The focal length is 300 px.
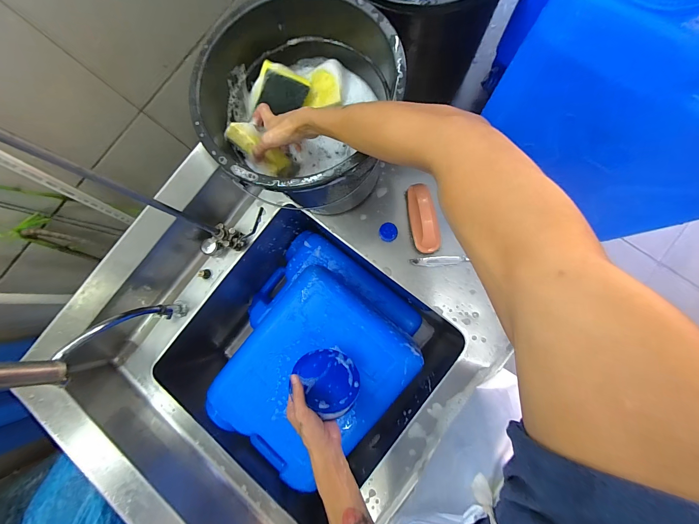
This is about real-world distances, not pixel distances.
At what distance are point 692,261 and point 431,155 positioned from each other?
1744 millimetres

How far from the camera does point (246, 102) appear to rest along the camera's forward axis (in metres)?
0.524

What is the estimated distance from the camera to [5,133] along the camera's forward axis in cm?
28.4

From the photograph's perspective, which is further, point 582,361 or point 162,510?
point 162,510

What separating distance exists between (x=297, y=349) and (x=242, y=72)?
1.679 ft

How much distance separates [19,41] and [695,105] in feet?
2.785

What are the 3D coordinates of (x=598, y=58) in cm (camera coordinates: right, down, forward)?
(25.4, -20.7, 30.4)

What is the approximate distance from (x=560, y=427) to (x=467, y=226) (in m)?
0.144

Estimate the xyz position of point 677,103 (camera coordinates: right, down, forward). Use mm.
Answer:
(328, -158, 297)

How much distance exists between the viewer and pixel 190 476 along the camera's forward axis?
62.0 centimetres

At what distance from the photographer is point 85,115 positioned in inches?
21.95

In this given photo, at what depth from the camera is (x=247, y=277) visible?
2.568ft

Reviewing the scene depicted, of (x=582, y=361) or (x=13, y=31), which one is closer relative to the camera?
(x=582, y=361)

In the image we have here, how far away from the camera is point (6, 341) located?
0.695 m

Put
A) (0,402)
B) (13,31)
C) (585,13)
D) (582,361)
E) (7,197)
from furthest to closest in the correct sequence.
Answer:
(0,402) > (7,197) > (13,31) > (585,13) > (582,361)

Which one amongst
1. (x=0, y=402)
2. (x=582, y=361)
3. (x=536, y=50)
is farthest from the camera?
(x=0, y=402)

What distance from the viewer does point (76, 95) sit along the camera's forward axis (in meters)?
0.531

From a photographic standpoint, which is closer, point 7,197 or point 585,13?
point 585,13

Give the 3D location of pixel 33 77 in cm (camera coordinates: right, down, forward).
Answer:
(-49.5, -28.8, 46.7)

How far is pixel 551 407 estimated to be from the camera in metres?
0.156

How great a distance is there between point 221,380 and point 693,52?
823mm

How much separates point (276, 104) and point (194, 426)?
2.186ft

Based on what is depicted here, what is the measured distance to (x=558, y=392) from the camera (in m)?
0.154
